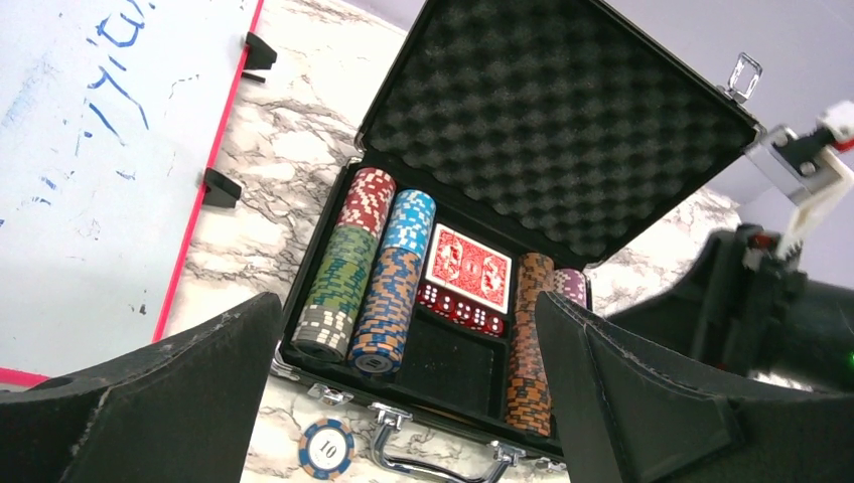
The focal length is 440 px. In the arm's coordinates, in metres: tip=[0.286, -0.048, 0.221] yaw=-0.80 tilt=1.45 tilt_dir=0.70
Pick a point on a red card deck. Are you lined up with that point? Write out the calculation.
Red card deck: pixel (468, 267)
Spot straight below the gripper: (279, 415)
Gap right in the image ≈ 0.149 m
Gap up in the image ≈ 0.144 m
Image right, in the arm's axes = (cos(yaw), sin(yaw)) = (cos(-0.80), sin(-0.80)) = (0.697, -0.717)
Image up, in the arm's axes = (-sin(yaw), cos(yaw)) = (0.717, 0.697)
Move = gap right × image right + gap up × image up = 0.149 × (0.697, -0.717) + 0.144 × (0.717, 0.697) = (0.207, -0.006) m
New position = tip + move = (0.286, -0.048) + (0.207, -0.006) = (0.493, -0.054) m
Length of the move = √(0.207² + (-0.006)²) = 0.207 m
Lined up (within 0.02 m)? 0.207 ≥ 0.02, so no
